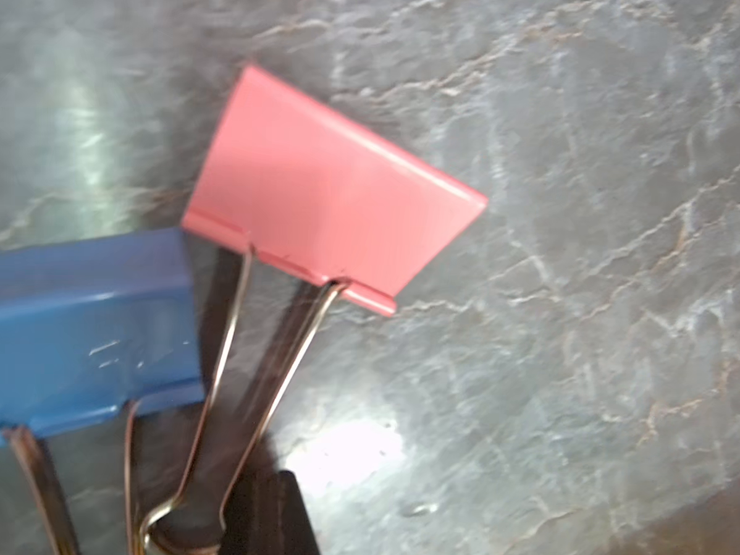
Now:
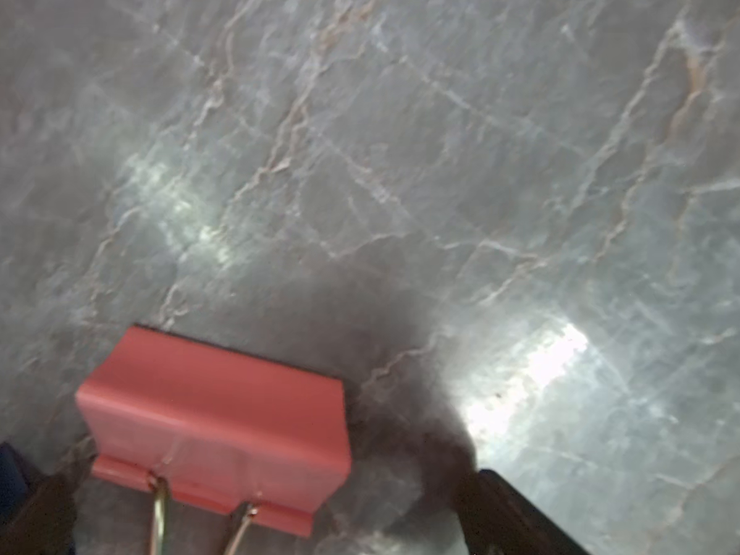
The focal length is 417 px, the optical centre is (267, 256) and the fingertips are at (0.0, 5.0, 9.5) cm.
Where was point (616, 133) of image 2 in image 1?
[632, 244]
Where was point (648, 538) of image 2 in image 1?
[508, 544]
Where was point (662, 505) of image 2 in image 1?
[528, 522]
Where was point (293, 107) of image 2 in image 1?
[482, 57]
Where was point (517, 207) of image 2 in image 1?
[563, 248]
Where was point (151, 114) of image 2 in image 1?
out of view
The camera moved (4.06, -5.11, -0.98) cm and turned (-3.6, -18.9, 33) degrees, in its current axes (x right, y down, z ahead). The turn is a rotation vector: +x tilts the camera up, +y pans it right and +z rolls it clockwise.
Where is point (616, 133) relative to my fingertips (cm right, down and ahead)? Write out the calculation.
Match in image 1: (632, 244)
Lens distortion: small
Without the rotation = (632, 244) rotated by (3.6, 18.9, -33) degrees = (872, -142)
Parallax in y = -142 - 133 = -275 px
Pixels from centre = -142 - 256 = -398 px
Depth = (focal length × move down - pixels from centre × move ahead) / parallax = (417 × (-5.11) - (-398) × (-0.98)) / (-275) = (-2130.87 - 390.04) / (-275) = -2520.91 / (-275) = 9.2 cm
Right of the camera ≈ 7.7 cm
Down from the camera ≈ -2.5 cm
From the fingertips = (right, down, depth) - fingertips = (7.7, -2.5, 9.2) - (0.0, 5.0, 9.5) = (7.7, -7.5, -0.3) cm
Between the fingers? no
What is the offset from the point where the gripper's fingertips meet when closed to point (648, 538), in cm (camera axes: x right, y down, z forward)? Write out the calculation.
Match in image 1: (508, 544)
Lens distortion: small
Without the rotation = (508, 544) rotated by (3.6, 18.9, -33) degrees = (902, 328)
Parallax in x = 902 - 648 = 254 px
Pixels from centre = 902 - 267 = 635 px
Depth = (focal length × move right - pixels from centre × move ahead) / parallax = (417 × 4.06 - 635 × (-0.98)) / 254 = (1693.02 - (-622.3)) / 254 = 2315.32 / 254 = 9.1 cm
Right of the camera ≈ 8.4 cm
Down from the camera ≈ 5.8 cm
From the fingertips = (right, down, depth) - fingertips = (8.4, 5.8, 9.1) - (0.0, 5.0, 9.5) = (8.4, 0.8, -0.4) cm
Between the fingers? no
